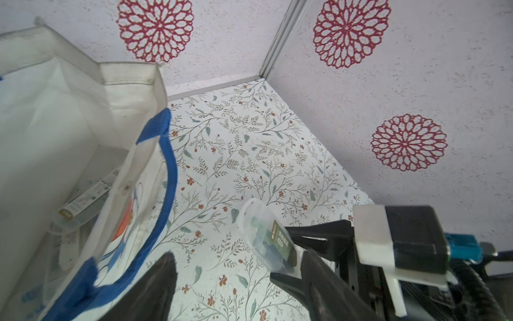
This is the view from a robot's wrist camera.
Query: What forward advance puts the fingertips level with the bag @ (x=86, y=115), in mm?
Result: around 218mm
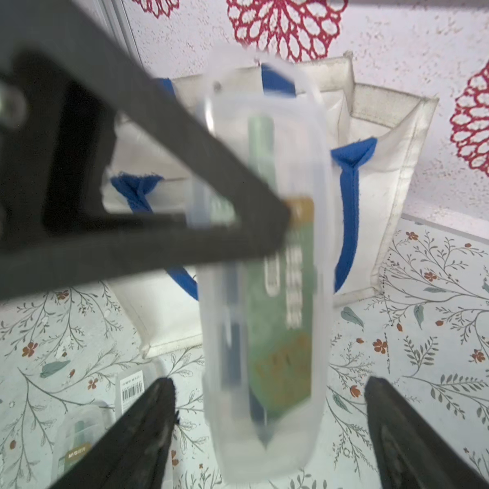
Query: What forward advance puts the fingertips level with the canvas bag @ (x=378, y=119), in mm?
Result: around 234mm
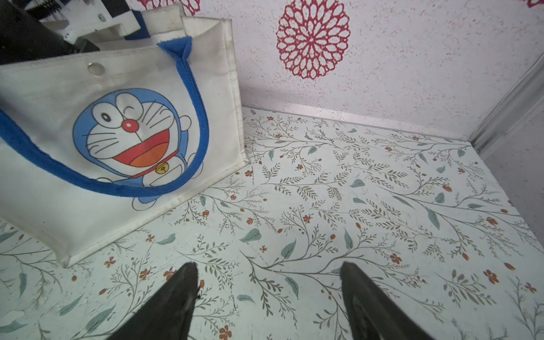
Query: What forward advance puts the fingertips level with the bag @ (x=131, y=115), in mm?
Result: around 163mm
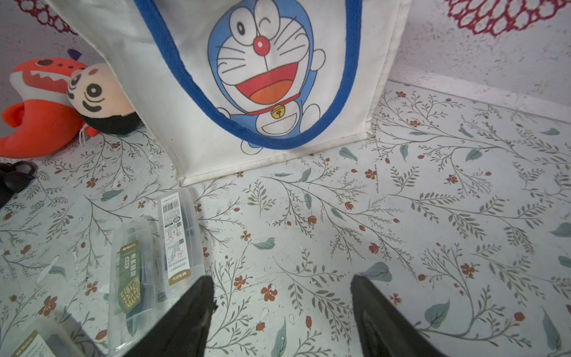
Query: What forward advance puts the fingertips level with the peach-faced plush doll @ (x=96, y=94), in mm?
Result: around 272mm
